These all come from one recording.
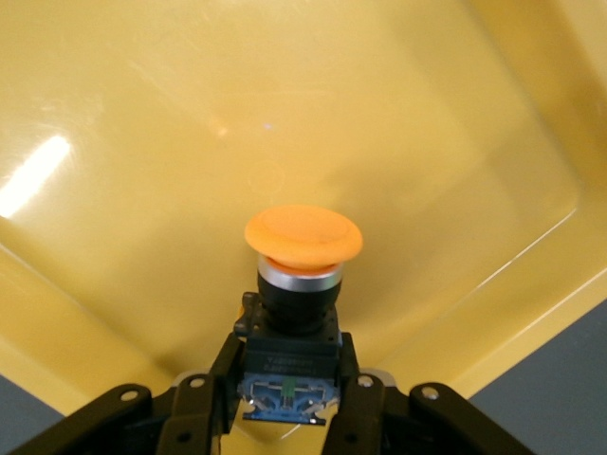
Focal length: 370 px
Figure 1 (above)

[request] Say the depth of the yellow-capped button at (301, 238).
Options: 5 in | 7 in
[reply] 5 in
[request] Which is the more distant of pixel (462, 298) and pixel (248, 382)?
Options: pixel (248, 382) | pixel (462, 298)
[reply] pixel (462, 298)
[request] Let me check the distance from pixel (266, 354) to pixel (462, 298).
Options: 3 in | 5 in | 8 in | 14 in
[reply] 5 in
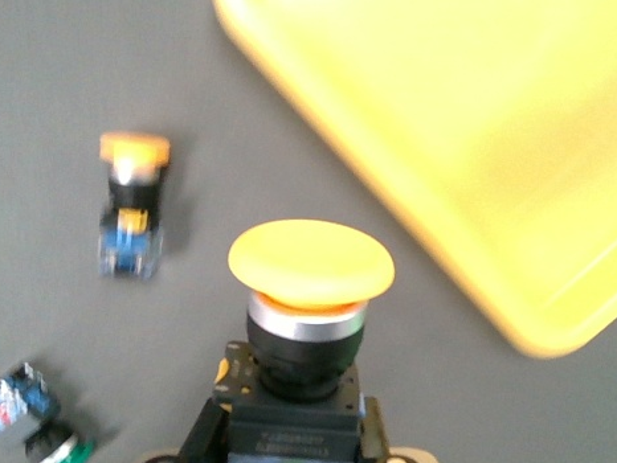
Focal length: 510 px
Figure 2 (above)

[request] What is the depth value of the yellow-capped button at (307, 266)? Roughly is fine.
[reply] 5 in.
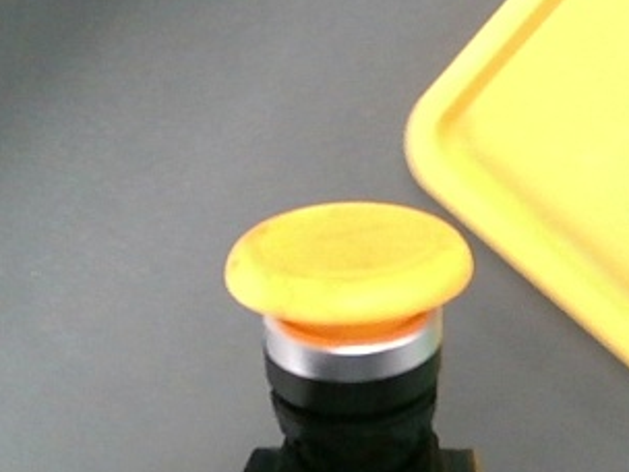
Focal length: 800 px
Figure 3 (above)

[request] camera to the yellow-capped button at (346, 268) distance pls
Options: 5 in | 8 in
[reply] 5 in
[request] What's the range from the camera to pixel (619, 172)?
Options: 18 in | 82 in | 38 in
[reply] 18 in
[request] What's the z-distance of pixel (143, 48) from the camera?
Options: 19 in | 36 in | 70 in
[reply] 19 in
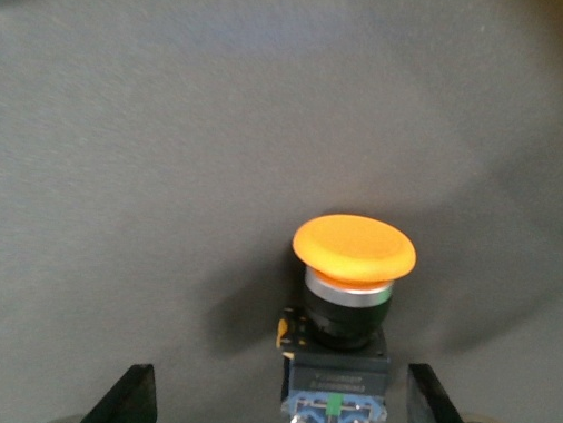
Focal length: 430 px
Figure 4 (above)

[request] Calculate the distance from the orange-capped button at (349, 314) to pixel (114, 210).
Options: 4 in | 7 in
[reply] 4 in
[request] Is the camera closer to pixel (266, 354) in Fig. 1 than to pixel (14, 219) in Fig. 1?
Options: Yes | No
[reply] Yes
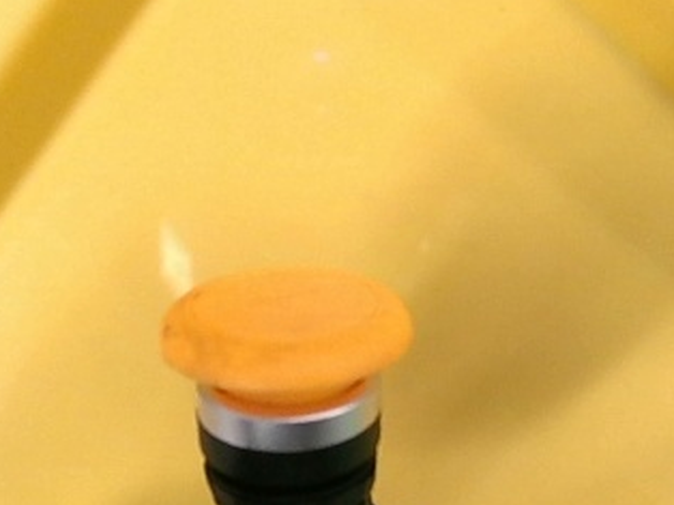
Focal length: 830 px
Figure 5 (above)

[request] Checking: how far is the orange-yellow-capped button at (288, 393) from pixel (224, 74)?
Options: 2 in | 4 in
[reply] 4 in
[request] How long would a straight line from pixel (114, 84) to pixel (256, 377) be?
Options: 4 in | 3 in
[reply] 4 in
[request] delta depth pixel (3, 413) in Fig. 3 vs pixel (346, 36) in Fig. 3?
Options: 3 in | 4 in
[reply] 4 in
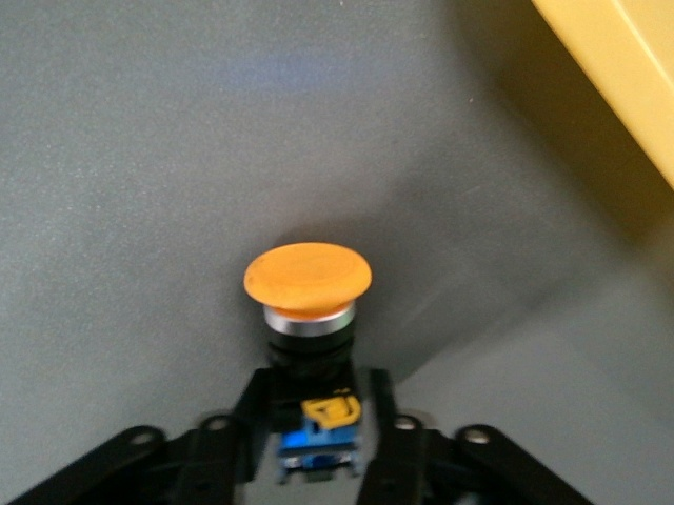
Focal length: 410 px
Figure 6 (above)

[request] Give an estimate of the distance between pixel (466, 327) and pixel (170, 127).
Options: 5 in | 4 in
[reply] 5 in
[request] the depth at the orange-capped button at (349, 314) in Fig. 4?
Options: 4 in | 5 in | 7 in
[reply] 5 in
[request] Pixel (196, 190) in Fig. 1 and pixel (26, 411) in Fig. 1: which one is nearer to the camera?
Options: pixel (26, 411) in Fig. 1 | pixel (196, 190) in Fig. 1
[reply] pixel (196, 190) in Fig. 1
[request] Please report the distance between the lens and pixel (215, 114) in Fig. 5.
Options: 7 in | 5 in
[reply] 7 in
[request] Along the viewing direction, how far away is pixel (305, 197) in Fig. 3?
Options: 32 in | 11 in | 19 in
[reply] 19 in
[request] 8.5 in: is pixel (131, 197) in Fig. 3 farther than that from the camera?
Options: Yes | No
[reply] Yes
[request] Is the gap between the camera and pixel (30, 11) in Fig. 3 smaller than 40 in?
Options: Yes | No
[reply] Yes
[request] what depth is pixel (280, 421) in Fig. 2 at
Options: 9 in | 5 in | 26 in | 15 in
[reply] 5 in
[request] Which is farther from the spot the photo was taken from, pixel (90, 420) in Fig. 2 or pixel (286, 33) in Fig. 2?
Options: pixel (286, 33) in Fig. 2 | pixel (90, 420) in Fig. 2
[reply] pixel (90, 420) in Fig. 2
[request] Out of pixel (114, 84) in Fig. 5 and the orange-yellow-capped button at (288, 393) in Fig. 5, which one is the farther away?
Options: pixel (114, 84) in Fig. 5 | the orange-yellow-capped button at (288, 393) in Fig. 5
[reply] pixel (114, 84) in Fig. 5
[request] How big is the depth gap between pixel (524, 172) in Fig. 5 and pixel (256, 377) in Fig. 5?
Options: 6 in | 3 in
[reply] 3 in
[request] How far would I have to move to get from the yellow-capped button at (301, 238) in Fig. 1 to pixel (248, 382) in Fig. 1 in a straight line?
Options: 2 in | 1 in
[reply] 2 in
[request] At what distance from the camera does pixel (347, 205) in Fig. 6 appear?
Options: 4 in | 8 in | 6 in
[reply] 6 in
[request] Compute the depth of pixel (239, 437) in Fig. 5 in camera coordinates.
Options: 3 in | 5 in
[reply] 5 in
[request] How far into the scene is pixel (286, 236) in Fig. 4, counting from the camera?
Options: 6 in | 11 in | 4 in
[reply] 6 in
